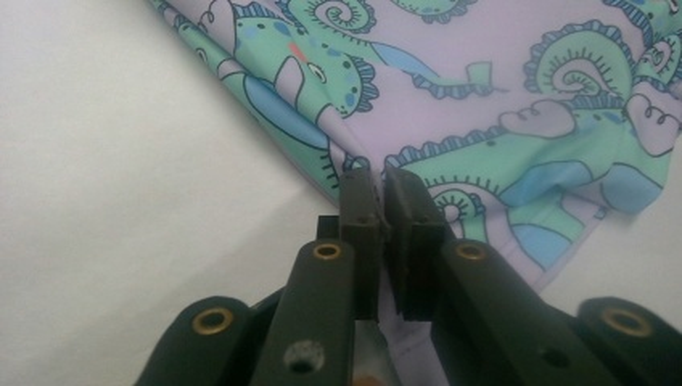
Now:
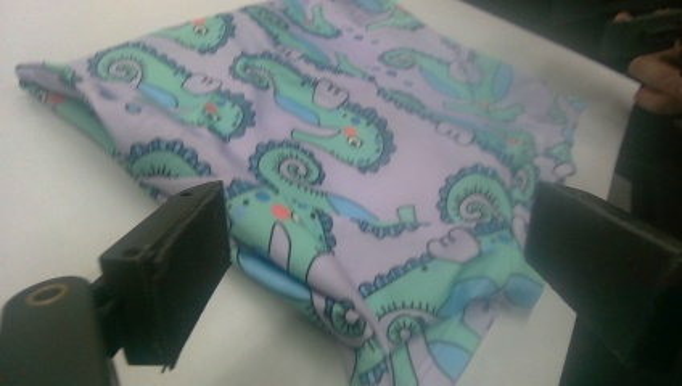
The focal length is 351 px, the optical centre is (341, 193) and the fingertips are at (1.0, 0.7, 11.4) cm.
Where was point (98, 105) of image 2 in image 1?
out of view
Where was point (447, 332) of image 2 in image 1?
[538, 215]
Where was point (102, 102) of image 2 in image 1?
out of view
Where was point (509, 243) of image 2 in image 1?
[619, 124]
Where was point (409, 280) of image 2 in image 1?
[468, 154]
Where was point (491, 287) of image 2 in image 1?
[584, 173]
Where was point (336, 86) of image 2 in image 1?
out of view
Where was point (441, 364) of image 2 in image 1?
[527, 249]
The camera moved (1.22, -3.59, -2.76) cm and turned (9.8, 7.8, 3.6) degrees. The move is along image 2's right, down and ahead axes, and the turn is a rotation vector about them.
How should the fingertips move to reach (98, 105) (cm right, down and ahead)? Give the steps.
In image 1: out of view, so can't triangulate
Estimated depth: about 17.3 cm
Right of the camera = (x - centre x) * depth / focal length = (98 - 341) * 17.3 / 351 = -12.0 cm
Down from the camera = (y - centre y) * depth / focal length = (105 - 193) * 17.3 / 351 = -4.3 cm
Offset = (right, down, depth) - fingertips = (-12.0, -4.3, 17.3) - (1.0, 0.7, 11.4) = (-13.0, -5.0, 5.9) cm
Would the fingertips close on that exact spot? no
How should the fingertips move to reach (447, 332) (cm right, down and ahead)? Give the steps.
In image 1: (538, 215)
Lens distortion: small
Without the rotation = (538, 215) rotated by (-9.8, -7.8, -3.6) degrees = (485, 263)
Disparity in y = 263 - 332 = -69 px
Pixels from centre = 263 - 193 = 70 px
Depth = (focal length * move down - pixels from centre * move ahead) / disparity = (351 * (-3.59) - 70 * (-2.76)) / (-69) = (-1260.09 - (-193.2)) / (-69) = -1066.89 / (-69) = 15.5 cm
Right of the camera = (x - centre x) * depth / focal length = (447 - 341) * 15.5 / 351 = 4.7 cm
Down from the camera = (y - centre y) * depth / focal length = (332 - 193) * 15.5 / 351 = 6.1 cm
Offset = (right, down, depth) - fingertips = (4.7, 6.1, 15.5) - (1.0, 0.7, 11.4) = (3.7, 5.4, 4.1) cm
Would the fingertips close on that exact spot? no
